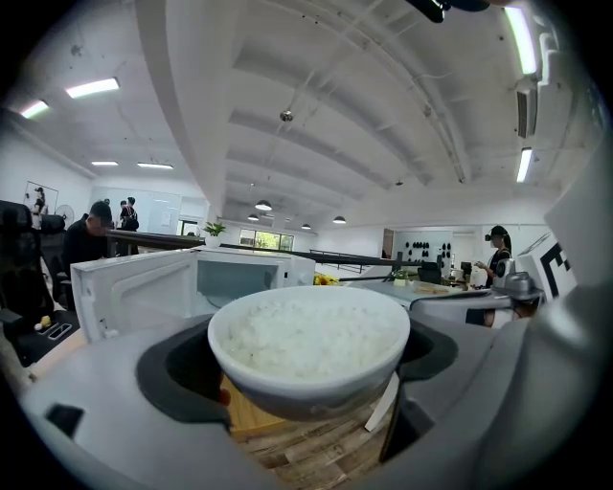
1. Give me the range from the camera to pixel <343, 250>.
1: 613 cm
2: 301 cm
1
2. depth of pixel <277, 175>
1: 942 cm
2: 445 cm
3: 647 cm
4: 1371 cm
2
3. Does pixel <312, 202> appear deeper in the image than pixel <367, 148>?
1: Yes
2: No
1
4. Say whether pixel <411, 137> sits closer to the lens than pixel <220, 264> does.
1: No
2: Yes
1
5. Please report the distance between the lens and pixel <356, 164>.
1: 3890 cm
2: 827 cm
3: 381 cm
4: 1794 cm
3
6. Find the distance between pixel <356, 164> and pixel <343, 250>.
1: 349 cm
2: 648 cm
1
